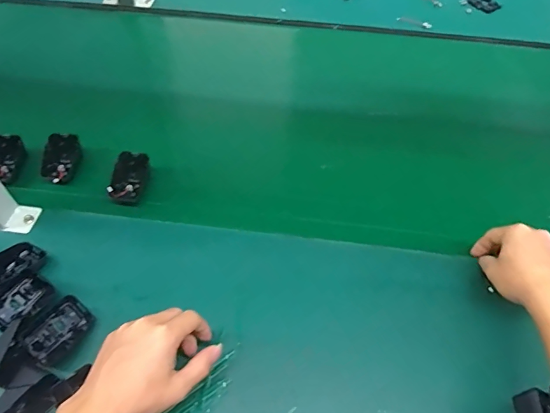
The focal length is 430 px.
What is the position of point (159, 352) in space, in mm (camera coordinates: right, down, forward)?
(-100, 126, 370)

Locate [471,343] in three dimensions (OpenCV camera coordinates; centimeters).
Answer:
(23.5, 16.4, 51.4)

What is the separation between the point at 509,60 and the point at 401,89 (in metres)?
0.25

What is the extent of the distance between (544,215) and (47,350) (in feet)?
2.15

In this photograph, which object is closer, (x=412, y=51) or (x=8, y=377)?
(x=8, y=377)

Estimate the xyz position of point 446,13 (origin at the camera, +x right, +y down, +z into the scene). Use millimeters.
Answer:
(372, -419, 931)

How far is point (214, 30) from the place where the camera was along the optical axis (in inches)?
34.56

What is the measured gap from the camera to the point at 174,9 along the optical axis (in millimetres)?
910

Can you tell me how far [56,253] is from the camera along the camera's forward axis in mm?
530

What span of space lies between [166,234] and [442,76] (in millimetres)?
583

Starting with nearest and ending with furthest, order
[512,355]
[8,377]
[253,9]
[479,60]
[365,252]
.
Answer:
[8,377], [512,355], [365,252], [479,60], [253,9]

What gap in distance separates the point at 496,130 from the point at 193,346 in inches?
23.79

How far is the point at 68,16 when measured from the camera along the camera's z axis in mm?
860

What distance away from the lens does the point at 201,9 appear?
0.91 meters

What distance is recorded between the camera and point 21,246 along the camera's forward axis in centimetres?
51.6

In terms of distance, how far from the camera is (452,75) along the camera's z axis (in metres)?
0.80

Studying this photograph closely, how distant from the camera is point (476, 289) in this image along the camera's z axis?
1.736 ft

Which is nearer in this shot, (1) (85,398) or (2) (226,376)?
(1) (85,398)

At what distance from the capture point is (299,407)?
0.45 metres

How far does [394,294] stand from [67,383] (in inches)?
15.38

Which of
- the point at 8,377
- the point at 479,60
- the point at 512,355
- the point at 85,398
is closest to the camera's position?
the point at 85,398

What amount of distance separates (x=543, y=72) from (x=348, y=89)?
0.39 meters

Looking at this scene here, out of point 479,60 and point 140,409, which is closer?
point 140,409
